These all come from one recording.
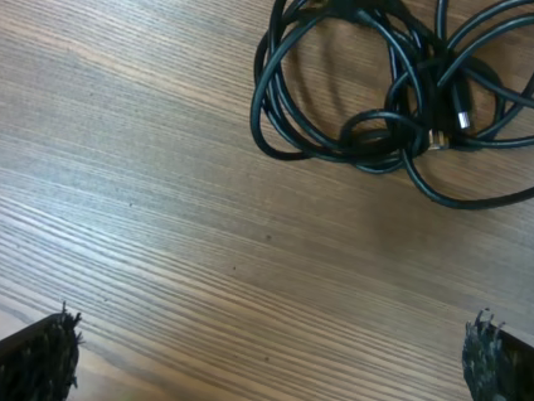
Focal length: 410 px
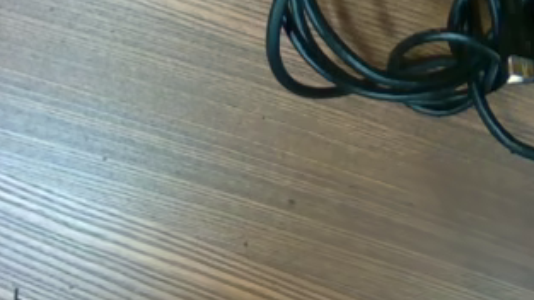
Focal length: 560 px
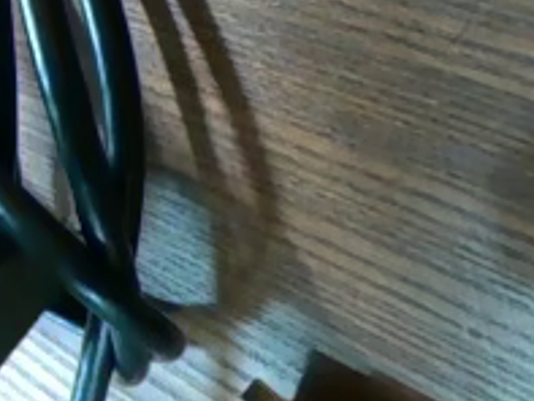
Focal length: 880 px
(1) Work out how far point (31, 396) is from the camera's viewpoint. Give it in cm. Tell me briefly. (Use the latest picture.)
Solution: Point (31, 396) has a depth from the camera of 23.1 cm.
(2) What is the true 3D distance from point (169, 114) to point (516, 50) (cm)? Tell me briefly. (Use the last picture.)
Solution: The straight-line distance between point (169, 114) and point (516, 50) is 6.4 cm.
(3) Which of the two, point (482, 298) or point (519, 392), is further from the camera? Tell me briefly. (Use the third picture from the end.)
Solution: Comparing point (519, 392) and point (482, 298), the more distant object is point (482, 298).
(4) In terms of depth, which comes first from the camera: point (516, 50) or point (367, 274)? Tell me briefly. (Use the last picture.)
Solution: The nearer to the camera, of point (516, 50) and point (367, 274), is point (516, 50).
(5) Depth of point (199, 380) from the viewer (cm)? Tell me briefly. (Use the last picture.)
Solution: The camera sees point (199, 380) at a depth of 16.6 cm.
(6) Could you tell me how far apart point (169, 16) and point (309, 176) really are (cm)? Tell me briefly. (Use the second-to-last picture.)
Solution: The distance from point (169, 16) to point (309, 176) is 11.1 cm.
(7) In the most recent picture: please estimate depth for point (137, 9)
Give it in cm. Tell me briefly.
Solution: Point (137, 9) lies at roughly 13.7 cm from the camera.
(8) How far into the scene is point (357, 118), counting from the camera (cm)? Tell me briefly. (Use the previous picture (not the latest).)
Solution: Point (357, 118) has a depth from the camera of 28.5 cm.
